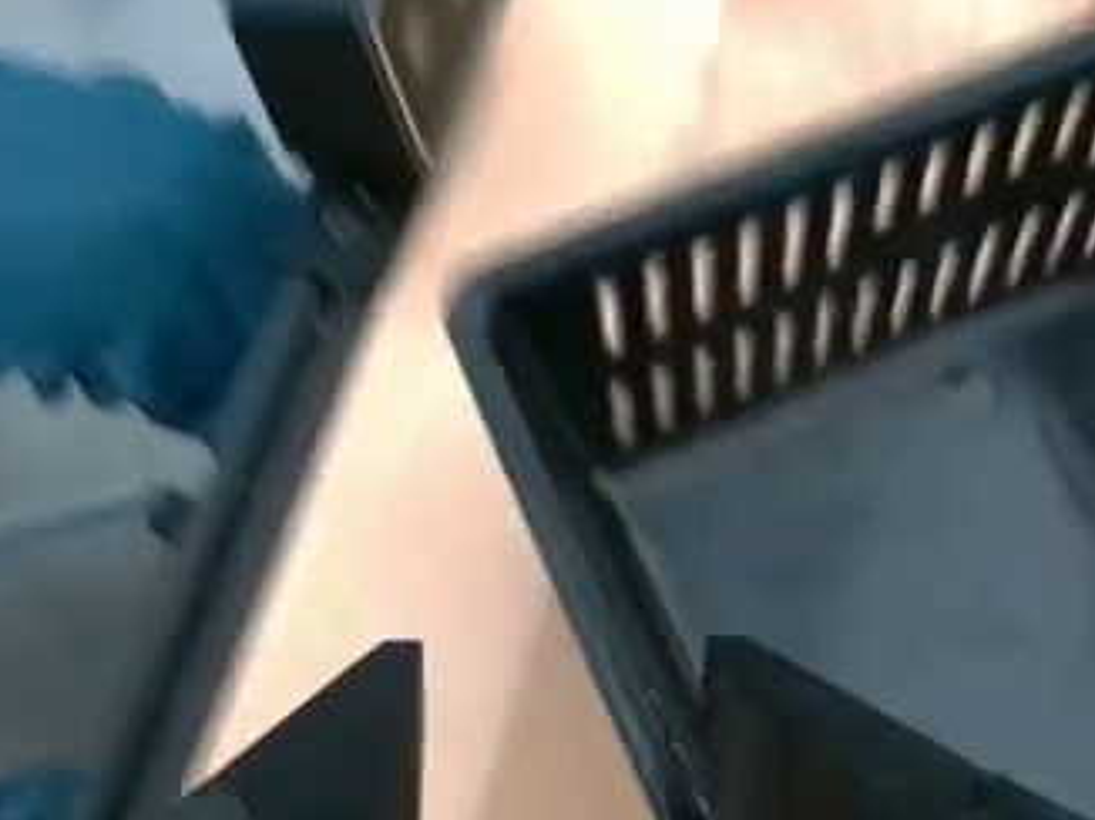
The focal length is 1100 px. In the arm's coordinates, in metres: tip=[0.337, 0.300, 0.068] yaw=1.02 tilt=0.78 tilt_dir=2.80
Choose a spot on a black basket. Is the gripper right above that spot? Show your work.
Black basket: pixel (1005, 418)
Going straight down, the gripper lands at: (610, 780)
Error right in the image ~ 0.069 m
Error up in the image ~ 0.058 m
Image right, in the arm's axes = (cos(yaw), sin(yaw)) = (cos(1.02), sin(1.02)) = (0.523, 0.852)
Image up, in the arm's axes = (-sin(yaw), cos(yaw)) = (-0.852, 0.523)
Move = error right * image right + error up * image up = 0.069 * (0.523, 0.852) + 0.058 * (-0.852, 0.523) = (-0.013, 0.089) m
Target = tip + move = (0.337, 0.300) + (-0.013, 0.089) = (0.324, 0.389) m
Distance to move = sqrt((-0.013)**2 + 0.089**2) = 0.090 m
Lined up (within 0.02 m)? 0.090 >= 0.02, so no
